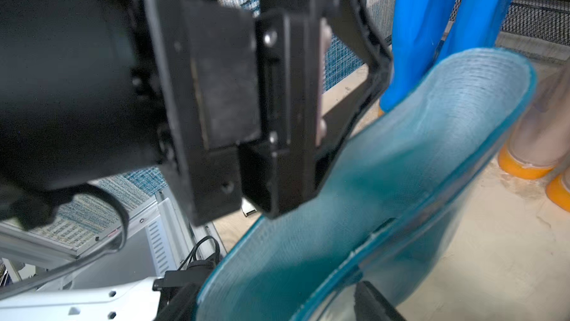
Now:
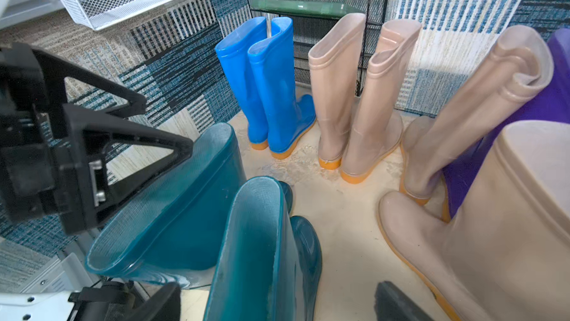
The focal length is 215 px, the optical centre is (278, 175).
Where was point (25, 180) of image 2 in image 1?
moved
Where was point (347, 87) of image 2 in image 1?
out of view
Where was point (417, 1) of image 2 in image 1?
out of view
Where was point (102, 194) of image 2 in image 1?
moved
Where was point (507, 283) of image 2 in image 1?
out of view
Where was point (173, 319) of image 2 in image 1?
on the gripper
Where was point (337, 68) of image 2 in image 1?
out of view
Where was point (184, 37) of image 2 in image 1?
out of view
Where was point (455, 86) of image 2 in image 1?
out of view
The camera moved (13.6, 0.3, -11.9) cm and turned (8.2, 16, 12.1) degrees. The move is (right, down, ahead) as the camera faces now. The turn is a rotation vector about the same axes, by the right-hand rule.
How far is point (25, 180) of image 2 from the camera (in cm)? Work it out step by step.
Match in image 1: it moved, so can't triangulate
Estimated depth ≈ 11.9 cm
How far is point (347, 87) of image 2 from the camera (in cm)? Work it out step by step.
Match in image 1: out of view, so can't triangulate
Estimated depth ≈ 41.7 cm
